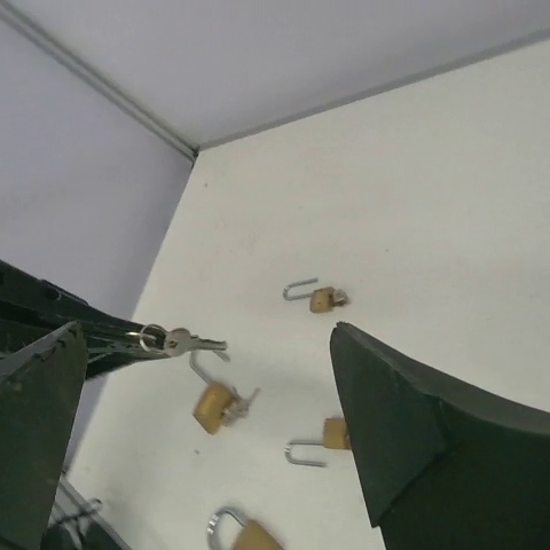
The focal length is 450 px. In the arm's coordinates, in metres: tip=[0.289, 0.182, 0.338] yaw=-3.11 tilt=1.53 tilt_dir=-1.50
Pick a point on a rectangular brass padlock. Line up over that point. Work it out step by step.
Rectangular brass padlock: at (335, 438)
Going straight down, the gripper lands at: (514, 481)
Gap right in the image ≈ -0.139 m
Gap up in the image ≈ 0.059 m
Image right, in the arm's axes = (cos(yaw), sin(yaw)) = (cos(-3.11), sin(-3.11)) = (-1.000, -0.032)
Image up, in the arm's axes = (-sin(yaw), cos(yaw)) = (0.032, -1.000)
Move = gap right × image right + gap up × image up = -0.139 × (-1.000, -0.032) + 0.059 × (0.032, -1.000) = (0.141, -0.055) m
Target = tip + move = (0.289, 0.182) + (0.141, -0.055) = (0.430, 0.127) m
Distance to move = √(0.141² + (-0.055)²) = 0.151 m
Lined up to begin with (within 0.02 m)? 0.151 ≥ 0.02, so no
